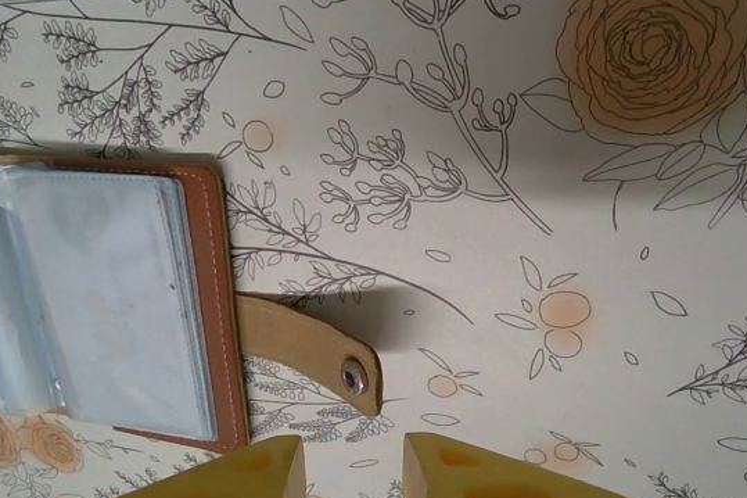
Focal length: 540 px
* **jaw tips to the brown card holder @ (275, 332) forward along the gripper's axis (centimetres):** 7.3
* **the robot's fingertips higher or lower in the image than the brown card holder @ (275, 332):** lower
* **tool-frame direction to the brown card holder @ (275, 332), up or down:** down
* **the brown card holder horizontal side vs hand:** left
